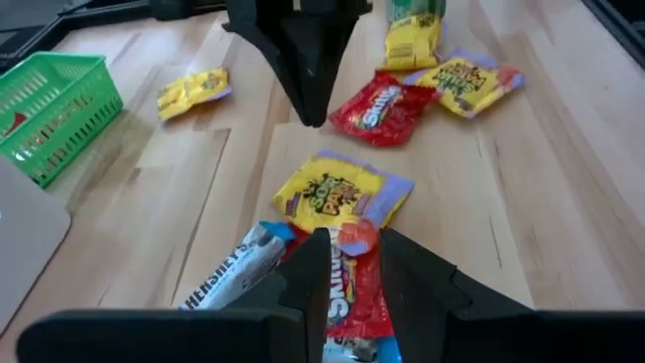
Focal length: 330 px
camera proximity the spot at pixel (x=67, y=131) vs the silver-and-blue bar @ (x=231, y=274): The silver-and-blue bar @ (x=231, y=274)
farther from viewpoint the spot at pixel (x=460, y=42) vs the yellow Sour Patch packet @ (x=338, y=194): The spot at pixel (x=460, y=42)
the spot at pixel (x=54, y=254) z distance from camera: 25.7 centimeters
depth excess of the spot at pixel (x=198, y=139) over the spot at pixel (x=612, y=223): 11.7 centimeters
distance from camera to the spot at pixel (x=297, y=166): 27.0 centimeters
